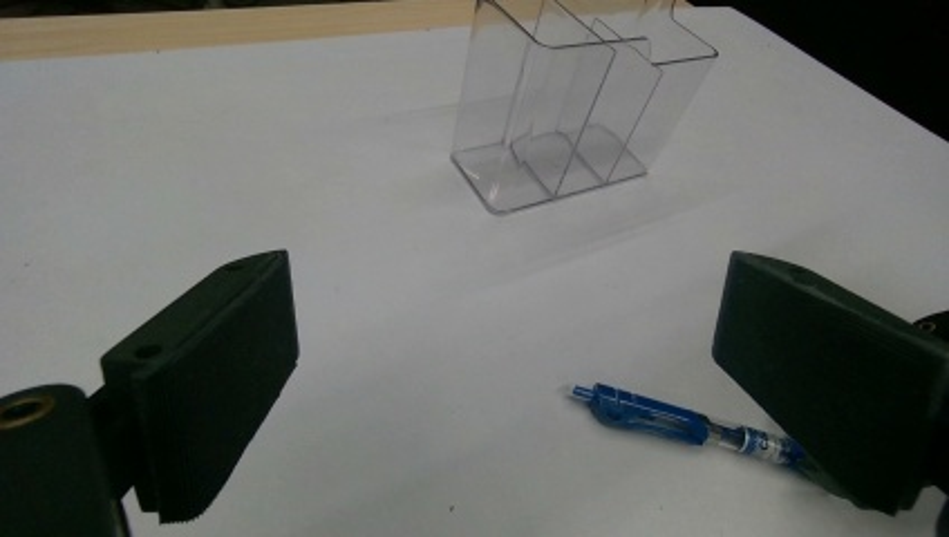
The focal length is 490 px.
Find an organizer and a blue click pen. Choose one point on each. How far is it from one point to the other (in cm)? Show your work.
Organizer: pixel (585, 70), depth ≈ 22.1 cm
Blue click pen: pixel (627, 410), depth ≈ 20.8 cm
Difference across the image ≈ 15.2 cm
Depth difference = 22.1 − 20.8 = 1.3 cm
Straight-line distance = √(difference across the image² + depth difference²) = √(15.2² + 1.3²) = 15.3 cm
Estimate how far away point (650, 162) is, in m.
0.32
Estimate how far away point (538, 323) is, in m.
0.24
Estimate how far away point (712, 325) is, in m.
0.26
